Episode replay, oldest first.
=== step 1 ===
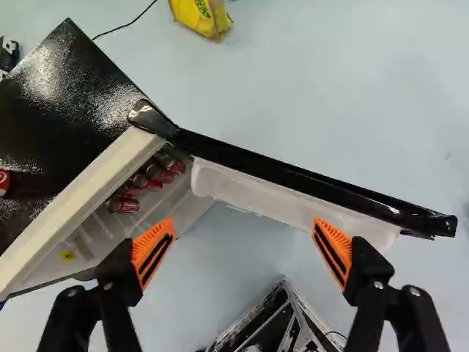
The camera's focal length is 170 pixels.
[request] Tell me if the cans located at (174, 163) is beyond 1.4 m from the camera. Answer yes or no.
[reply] no
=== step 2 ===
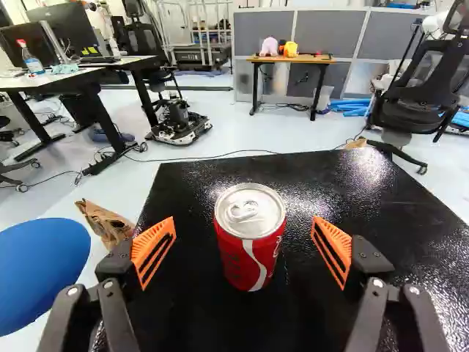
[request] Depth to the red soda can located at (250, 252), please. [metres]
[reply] about 0.134 m
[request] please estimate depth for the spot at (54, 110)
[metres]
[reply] about 3.007 m
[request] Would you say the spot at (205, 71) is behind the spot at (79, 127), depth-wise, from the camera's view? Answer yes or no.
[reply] yes
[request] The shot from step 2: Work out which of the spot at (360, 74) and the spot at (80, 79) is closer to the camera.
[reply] the spot at (80, 79)
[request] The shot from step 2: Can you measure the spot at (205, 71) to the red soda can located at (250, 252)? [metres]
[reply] about 5.712 m
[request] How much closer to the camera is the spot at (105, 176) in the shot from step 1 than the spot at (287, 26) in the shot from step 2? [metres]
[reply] 1.918 m
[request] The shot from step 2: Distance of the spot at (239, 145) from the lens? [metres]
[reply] about 1.979 m
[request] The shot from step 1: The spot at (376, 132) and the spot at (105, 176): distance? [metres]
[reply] about 1.365 m
